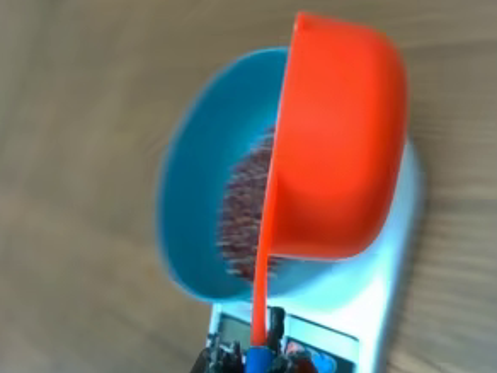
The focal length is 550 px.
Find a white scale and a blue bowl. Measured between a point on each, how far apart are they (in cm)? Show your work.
White scale: pixel (339, 300), depth ≈ 36.5 cm
Blue bowl: pixel (230, 118), depth ≈ 41.9 cm
Gap across the image ≈ 14.7 cm
Depth gap = 41.9 − 36.5 = 5.4 cm
Total distance = √(gap across the image² + depth gap²) = √(14.7² + 5.4²) = 15.7 cm
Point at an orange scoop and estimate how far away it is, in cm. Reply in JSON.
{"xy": [339, 130], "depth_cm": 13.1}
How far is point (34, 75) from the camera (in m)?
0.989
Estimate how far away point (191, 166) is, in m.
0.420
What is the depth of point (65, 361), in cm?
61.8
